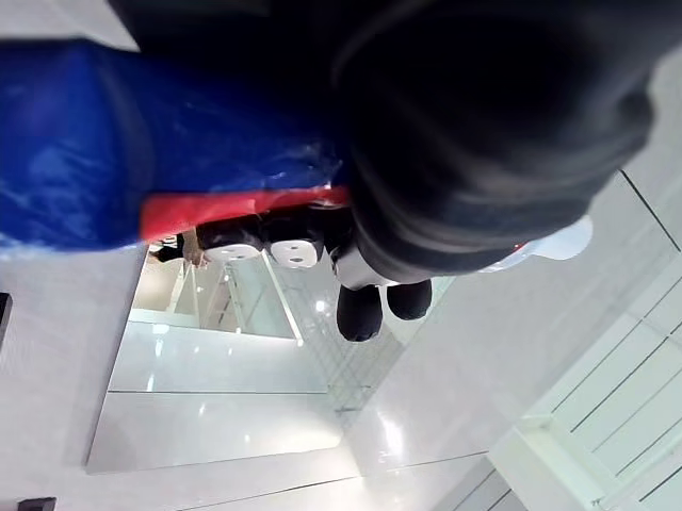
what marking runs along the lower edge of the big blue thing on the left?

a red band

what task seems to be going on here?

Looks like a blue item is being handled close to the camera, but the exact task isn't clear.

Judging from the image, how far is the spot @ 118,149 from the surface at 116,356? Use centimeters. Just the number.

58.8

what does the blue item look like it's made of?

It looks like glossy, wrinkled plastic film.

Do you think the surface at 263,238 or the spot @ 118,149 is closer to the camera?

spot @ 118,149

